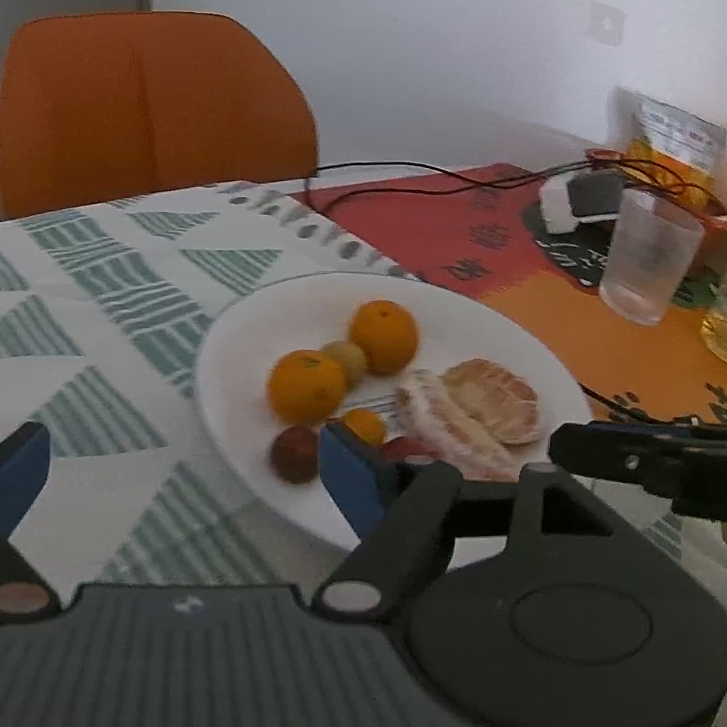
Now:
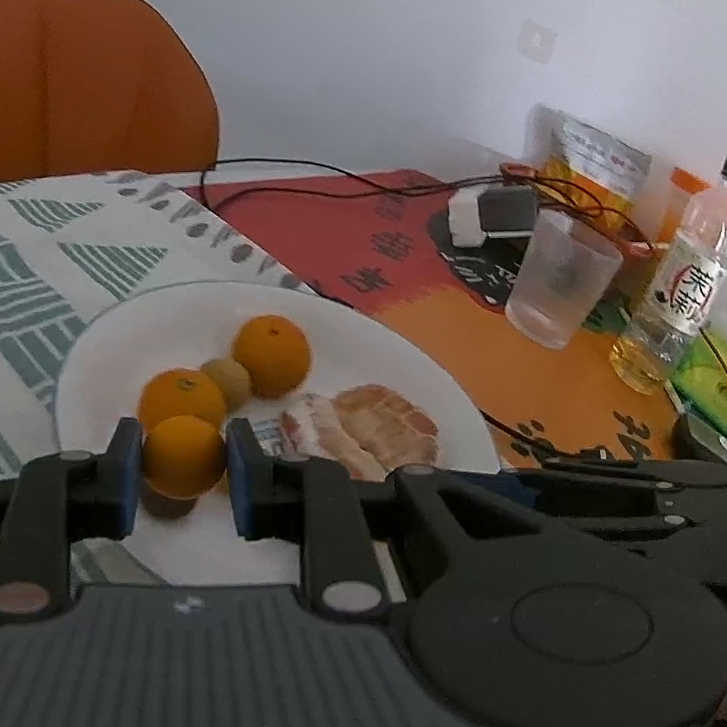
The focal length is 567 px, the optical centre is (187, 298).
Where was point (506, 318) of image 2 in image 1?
[601, 298]
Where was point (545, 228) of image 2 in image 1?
[629, 208]
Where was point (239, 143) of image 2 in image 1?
[339, 150]
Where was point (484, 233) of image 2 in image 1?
[575, 219]
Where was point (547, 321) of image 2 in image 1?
[639, 299]
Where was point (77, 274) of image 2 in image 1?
[200, 276]
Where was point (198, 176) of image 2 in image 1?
[303, 183]
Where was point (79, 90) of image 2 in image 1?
[180, 109]
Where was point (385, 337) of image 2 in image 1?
[485, 316]
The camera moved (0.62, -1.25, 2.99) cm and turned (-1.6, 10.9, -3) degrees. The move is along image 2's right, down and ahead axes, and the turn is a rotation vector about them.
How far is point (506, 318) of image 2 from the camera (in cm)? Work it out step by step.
Same point in image 1: (601, 298)
Lens distortion: too large to triangulate
Depth by eye ≈ 44.9 cm
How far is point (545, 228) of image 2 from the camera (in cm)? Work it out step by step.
Same point in image 1: (629, 208)
Lens distortion: too large to triangulate
Depth by eye ≈ 40.2 cm
